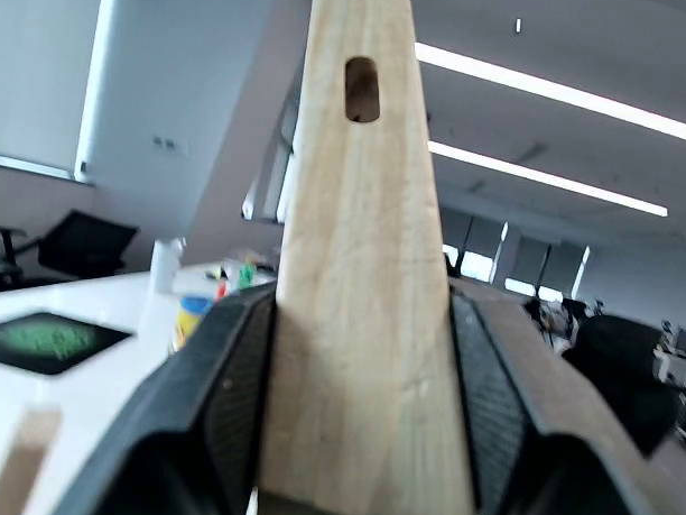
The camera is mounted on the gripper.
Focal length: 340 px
The image puts the loose wooden leg seen at (359, 218) at a depth of 9 centimeters.
In terms of distance to the camera, between the point at (213, 348) and the point at (299, 185) the larger belongs to the point at (299, 185).
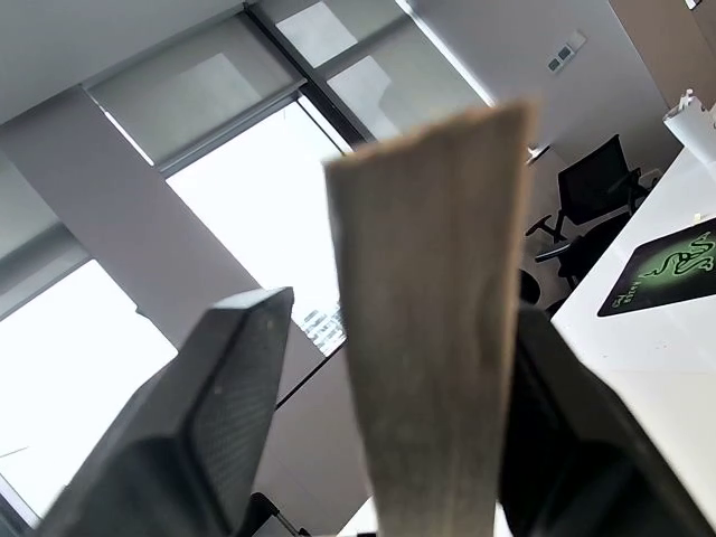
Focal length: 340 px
The image puts the point at (640, 214) at a depth of 95 centimeters.
In terms of distance to the camera, between the point at (387, 336) and the point at (644, 212) the larger belongs to the point at (644, 212).
